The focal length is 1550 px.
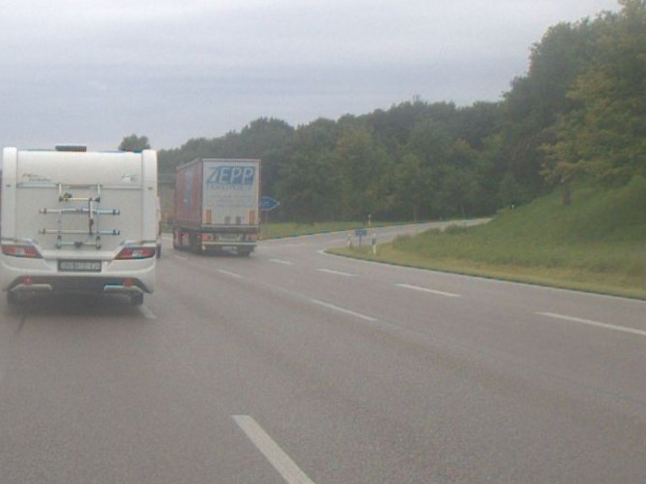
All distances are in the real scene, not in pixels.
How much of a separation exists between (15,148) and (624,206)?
5421 centimetres

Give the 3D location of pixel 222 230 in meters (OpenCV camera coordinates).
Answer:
(-4.19, -0.46, 65.12)

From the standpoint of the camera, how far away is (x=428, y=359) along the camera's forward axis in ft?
57.9

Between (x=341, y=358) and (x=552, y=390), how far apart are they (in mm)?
3421

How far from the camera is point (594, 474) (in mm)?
9915

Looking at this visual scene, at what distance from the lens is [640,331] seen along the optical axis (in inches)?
916

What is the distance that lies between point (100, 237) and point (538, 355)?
24.3ft

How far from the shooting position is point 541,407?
1332 centimetres

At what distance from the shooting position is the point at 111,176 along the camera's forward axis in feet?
75.1

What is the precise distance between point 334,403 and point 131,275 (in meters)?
10.1

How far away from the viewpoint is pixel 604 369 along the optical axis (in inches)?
668

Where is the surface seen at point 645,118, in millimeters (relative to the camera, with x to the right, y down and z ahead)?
(13250, -4927, 67251)

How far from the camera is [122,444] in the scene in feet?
34.0

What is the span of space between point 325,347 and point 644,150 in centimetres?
5016

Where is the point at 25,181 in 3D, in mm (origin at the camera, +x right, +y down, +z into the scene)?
(-4382, -846, 22652)

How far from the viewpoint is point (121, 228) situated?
22.9 meters

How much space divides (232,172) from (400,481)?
183 feet

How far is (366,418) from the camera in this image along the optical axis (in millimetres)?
12261
